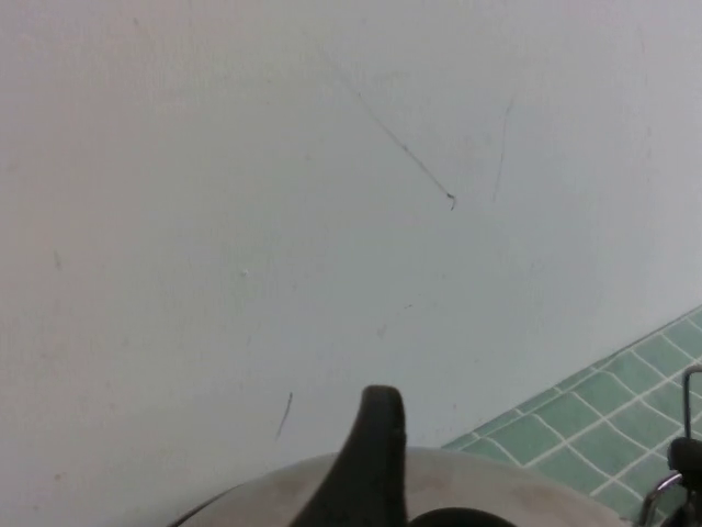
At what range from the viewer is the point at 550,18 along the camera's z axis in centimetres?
37.2

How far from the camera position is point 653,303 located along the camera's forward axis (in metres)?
0.608

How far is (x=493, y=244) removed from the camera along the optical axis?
43.2 cm

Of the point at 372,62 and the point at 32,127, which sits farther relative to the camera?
the point at 372,62

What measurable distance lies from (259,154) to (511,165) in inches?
6.99

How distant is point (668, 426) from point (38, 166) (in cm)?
48.8

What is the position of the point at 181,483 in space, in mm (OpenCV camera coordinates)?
(-88, 112, 354)

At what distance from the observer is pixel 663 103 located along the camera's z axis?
0.481 metres

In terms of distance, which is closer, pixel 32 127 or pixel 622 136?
pixel 32 127

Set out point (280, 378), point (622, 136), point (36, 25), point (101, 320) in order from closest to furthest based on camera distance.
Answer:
point (36, 25) < point (101, 320) < point (280, 378) < point (622, 136)

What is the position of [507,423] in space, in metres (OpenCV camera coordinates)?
(0.126, 0.119, 0.522)

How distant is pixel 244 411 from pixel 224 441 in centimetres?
1.9

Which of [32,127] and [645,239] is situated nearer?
[32,127]

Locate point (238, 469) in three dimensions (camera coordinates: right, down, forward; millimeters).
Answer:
(-61, 111, 375)

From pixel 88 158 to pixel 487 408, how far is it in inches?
14.00

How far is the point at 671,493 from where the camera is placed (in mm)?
458

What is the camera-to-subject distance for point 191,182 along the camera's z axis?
28.9cm

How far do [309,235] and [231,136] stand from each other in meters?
0.070

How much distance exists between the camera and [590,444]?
1.665ft

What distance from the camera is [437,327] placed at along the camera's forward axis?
1.420 feet

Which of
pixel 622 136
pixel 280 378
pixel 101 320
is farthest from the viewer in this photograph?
pixel 622 136

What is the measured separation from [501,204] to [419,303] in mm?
82

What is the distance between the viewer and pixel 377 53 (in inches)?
12.44
